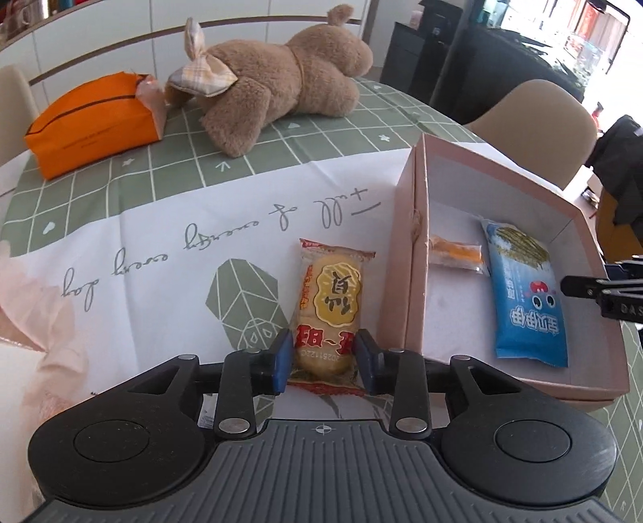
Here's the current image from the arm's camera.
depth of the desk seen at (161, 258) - 7.6 inches.
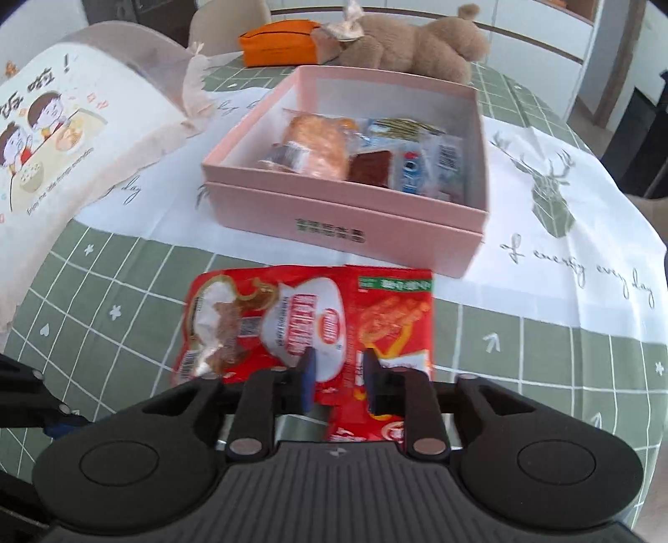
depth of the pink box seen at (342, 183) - 6.9 inches.
